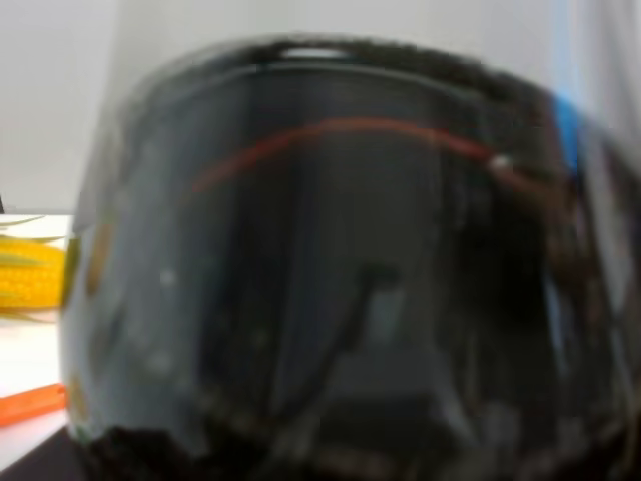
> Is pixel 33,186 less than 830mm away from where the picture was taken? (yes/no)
Yes
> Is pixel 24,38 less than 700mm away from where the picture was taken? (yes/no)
Yes
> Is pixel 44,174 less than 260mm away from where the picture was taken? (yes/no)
No
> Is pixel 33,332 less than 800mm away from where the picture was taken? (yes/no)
Yes
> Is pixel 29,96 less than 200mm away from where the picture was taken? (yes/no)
No
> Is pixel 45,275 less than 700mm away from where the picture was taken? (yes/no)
Yes
